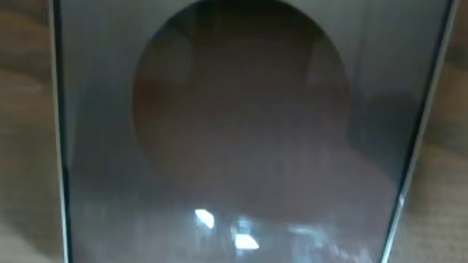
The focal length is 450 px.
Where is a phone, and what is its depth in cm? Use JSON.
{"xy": [247, 47], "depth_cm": 8.6}
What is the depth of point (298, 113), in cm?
9.2
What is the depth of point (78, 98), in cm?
9.0
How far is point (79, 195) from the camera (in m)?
0.099
